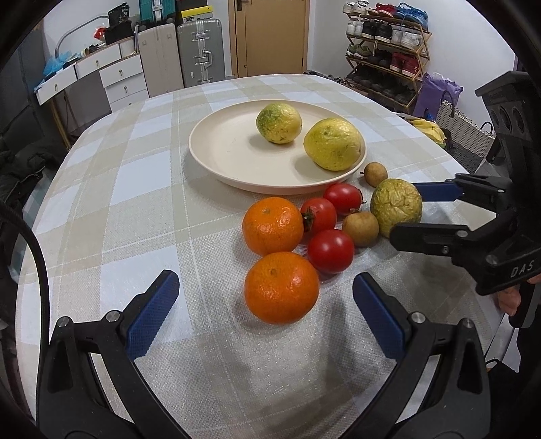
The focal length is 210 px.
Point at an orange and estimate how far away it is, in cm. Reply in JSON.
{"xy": [282, 282], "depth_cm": 11.6}
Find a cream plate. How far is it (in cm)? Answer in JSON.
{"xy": [226, 142], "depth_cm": 27.5}
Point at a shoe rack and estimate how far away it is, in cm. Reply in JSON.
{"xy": [352, 60], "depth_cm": 142.0}
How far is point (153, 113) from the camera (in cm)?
38.4
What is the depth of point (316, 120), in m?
0.318
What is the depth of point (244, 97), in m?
0.414
